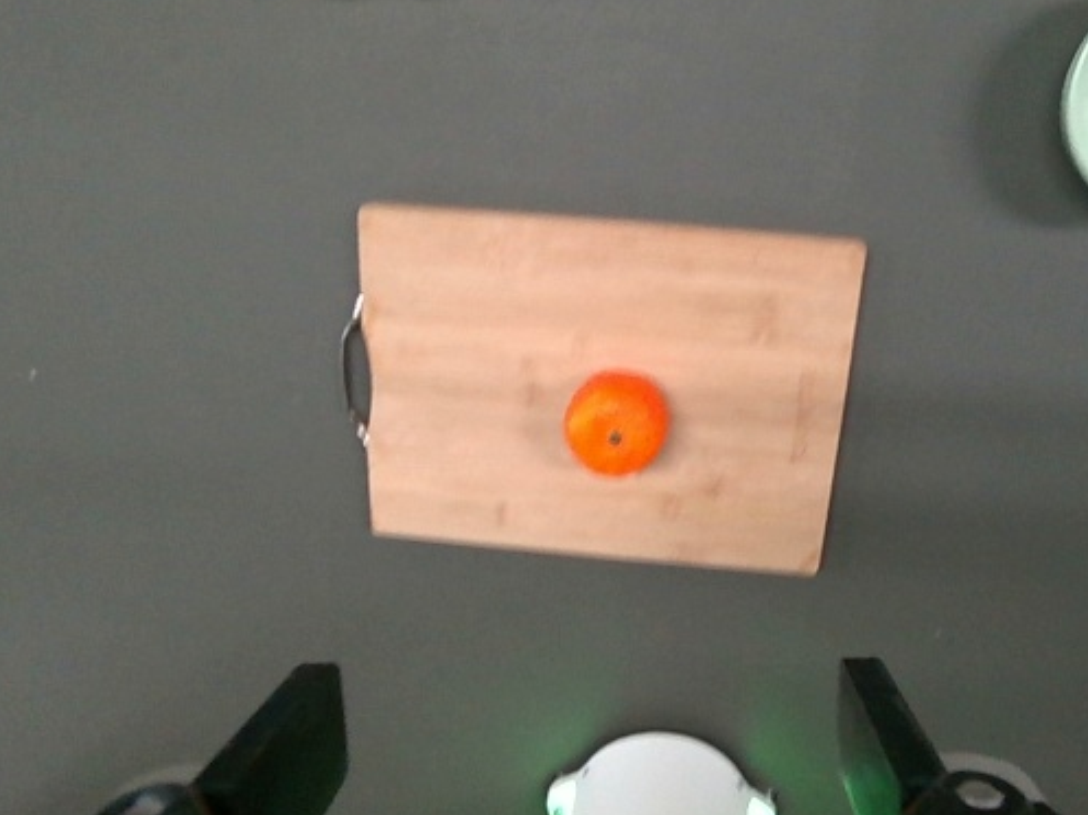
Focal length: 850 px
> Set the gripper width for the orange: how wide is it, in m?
0.069
